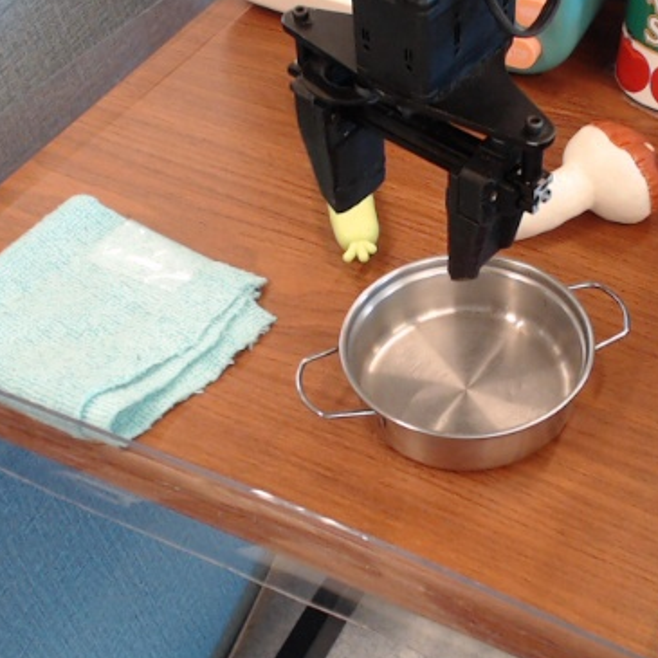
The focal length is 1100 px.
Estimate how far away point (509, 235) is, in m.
0.366
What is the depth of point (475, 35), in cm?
32.6
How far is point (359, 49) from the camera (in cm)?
32.5
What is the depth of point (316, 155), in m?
0.369
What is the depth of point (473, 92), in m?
0.325
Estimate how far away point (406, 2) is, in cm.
30.0
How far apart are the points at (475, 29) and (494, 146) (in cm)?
3.5
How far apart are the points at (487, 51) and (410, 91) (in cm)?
3.1
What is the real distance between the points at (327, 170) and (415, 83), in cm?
6.4
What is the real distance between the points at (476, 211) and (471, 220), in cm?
0.5
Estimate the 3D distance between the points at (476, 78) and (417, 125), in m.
0.026
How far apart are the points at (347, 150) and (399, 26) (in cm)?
7.2
